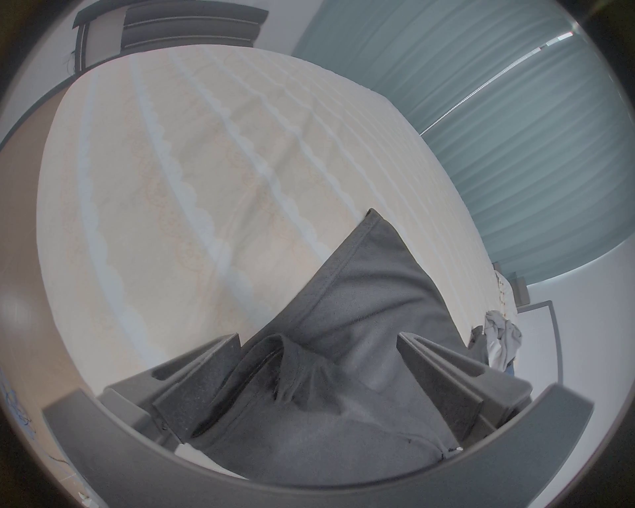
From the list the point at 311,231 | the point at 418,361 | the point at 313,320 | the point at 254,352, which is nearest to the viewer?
the point at 418,361

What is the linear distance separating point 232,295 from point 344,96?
1.854ft

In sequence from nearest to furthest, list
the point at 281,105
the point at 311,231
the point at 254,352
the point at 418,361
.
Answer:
the point at 418,361
the point at 254,352
the point at 311,231
the point at 281,105

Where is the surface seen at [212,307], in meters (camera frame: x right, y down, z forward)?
(-0.068, 0.035, 0.099)

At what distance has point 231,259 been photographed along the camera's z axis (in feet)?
0.38

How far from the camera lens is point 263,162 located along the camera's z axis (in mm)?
157

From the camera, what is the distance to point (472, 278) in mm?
441

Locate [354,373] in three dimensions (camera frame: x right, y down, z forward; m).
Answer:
(0.034, 0.105, 0.131)

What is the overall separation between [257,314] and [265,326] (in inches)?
0.41

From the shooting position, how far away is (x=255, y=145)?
159 millimetres

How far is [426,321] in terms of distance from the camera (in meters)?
0.21

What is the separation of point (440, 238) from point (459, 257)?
0.444 ft

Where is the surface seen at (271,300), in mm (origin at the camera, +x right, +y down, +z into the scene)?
(-33, 34, 123)

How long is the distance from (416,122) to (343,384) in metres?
1.52

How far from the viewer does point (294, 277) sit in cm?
13.8

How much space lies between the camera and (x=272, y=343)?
0.11 metres

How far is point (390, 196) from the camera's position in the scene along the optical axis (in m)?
0.27

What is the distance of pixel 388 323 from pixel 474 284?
20.03 inches

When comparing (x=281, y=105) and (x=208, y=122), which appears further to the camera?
(x=281, y=105)

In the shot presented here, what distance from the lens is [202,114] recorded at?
0.13 metres

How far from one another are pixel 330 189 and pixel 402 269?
134mm

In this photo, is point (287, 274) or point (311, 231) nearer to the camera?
point (287, 274)

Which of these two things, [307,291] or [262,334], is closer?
[262,334]
